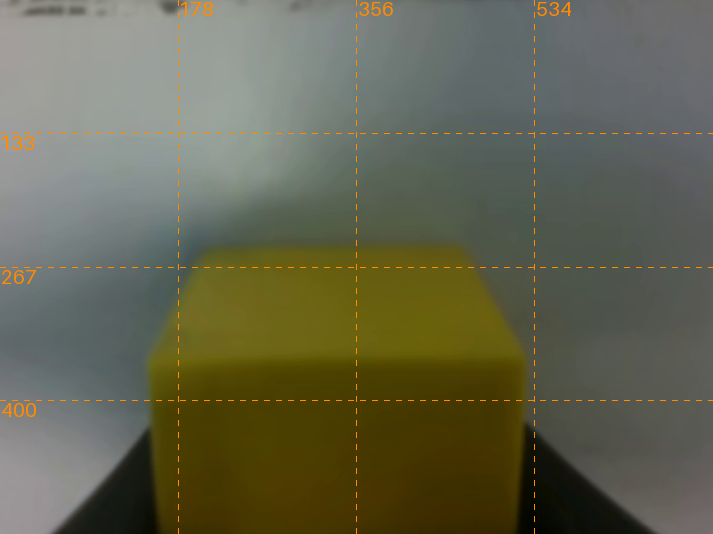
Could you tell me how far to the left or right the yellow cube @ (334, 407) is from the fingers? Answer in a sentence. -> The lateral move that lines the hand up with the yellow cube @ (334, 407) is 0.1 cm to the right.
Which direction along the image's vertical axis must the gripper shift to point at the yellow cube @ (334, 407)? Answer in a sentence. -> For the fingers to point right at the yellow cube @ (334, 407), the wrist-cam view says move up.
